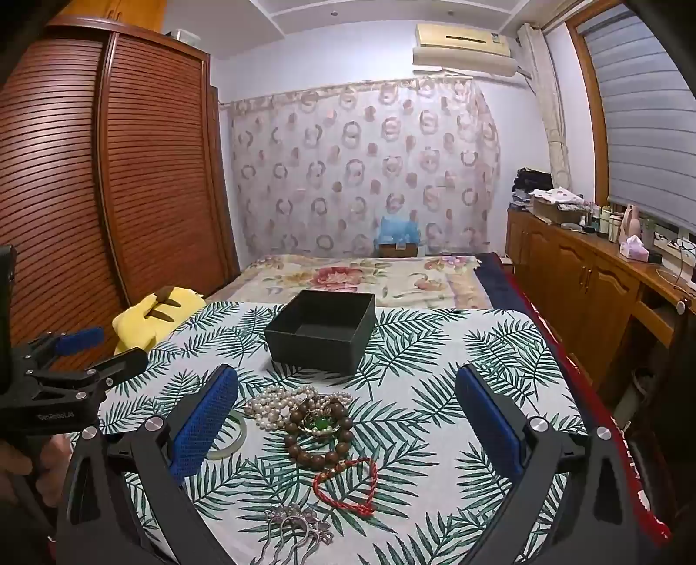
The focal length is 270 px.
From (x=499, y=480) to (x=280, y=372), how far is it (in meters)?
0.30

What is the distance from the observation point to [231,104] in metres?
1.84

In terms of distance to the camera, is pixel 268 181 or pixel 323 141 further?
pixel 268 181

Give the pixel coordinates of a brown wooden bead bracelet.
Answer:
[320, 435]

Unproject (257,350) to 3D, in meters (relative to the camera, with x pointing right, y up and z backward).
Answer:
(-0.141, -0.091, -0.403)

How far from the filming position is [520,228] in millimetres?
1746

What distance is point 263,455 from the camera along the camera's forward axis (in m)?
0.23

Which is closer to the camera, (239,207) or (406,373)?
(406,373)

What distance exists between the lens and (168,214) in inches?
38.09

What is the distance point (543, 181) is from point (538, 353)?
199.4 centimetres

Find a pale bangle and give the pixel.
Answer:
[230,435]

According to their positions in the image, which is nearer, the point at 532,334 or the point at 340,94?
the point at 532,334

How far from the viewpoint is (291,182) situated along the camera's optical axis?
2119 millimetres

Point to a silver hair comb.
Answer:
(300, 529)

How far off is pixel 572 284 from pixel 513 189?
1105mm

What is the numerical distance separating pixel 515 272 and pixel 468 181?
0.84 m

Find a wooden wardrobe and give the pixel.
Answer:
[109,174]

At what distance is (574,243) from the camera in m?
1.06

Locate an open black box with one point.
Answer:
(322, 333)

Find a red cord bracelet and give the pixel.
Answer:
(349,485)

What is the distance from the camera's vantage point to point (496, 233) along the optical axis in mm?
2037

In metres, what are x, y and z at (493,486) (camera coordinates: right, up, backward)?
(0.134, -0.177, -0.169)

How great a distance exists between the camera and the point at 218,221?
1.36 meters
